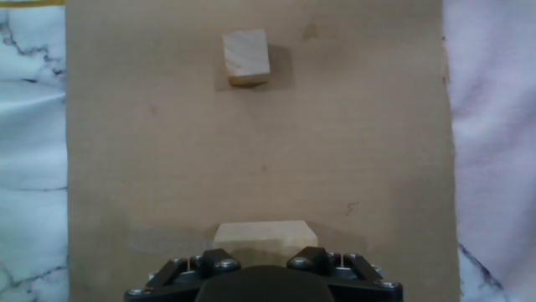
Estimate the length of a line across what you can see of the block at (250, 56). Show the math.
Actual size ≈ 2.9 cm
Opposite edges: (225, 60), (267, 55)
Size in pixels = sqrt((267 - 225)^2 + (60 - 55)^2) = 42 px
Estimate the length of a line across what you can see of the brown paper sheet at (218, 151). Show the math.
Actual size ≈ 29.0 cm
Opposite edges: (69, 151), (451, 151)
Size in pixels = 451 - 69 = 382 px
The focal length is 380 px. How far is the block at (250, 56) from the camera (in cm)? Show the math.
Depth = focal length * actual size / size in pixels = 380 * 2.9 / 42 = 26.2 cm
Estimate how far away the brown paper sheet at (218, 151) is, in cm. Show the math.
Depth = focal length * actual size / size in pixels = 380 * 29.0 / 382 = 28.8 cm
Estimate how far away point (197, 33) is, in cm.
28.9
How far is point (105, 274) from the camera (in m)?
0.28
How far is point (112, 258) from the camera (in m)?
0.28
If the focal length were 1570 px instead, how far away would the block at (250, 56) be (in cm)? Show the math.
Depth = focal length * actual size / size in pixels = 1570 * 2.9 / 42 = 108.4 cm
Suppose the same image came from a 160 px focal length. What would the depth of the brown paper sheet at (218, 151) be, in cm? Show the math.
Depth = focal length * actual size / size in pixels = 160 * 29.0 / 382 = 12.1 cm
